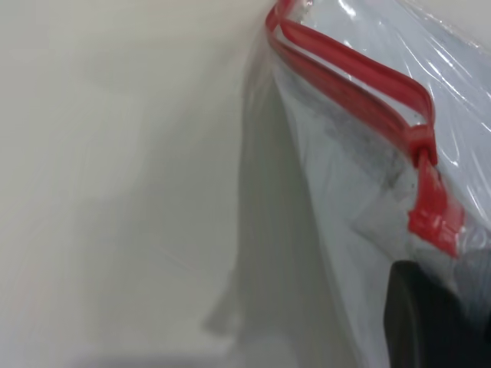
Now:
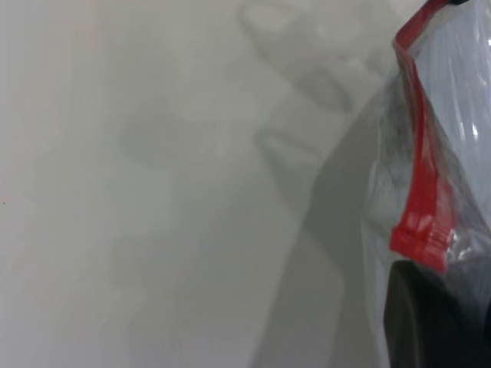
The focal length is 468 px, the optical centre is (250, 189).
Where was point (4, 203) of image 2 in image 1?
out of view
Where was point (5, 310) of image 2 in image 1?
out of view
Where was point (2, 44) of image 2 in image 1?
out of view
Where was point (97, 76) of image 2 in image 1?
out of view
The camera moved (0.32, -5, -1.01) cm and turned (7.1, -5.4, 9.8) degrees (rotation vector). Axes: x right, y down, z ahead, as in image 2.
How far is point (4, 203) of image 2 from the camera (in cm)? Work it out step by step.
Match in image 1: out of view, so can't triangulate
Estimated depth ~ 28.7 cm
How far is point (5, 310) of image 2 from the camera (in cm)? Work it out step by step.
Match in image 1: out of view, so can't triangulate
Estimated depth ~ 25.7 cm
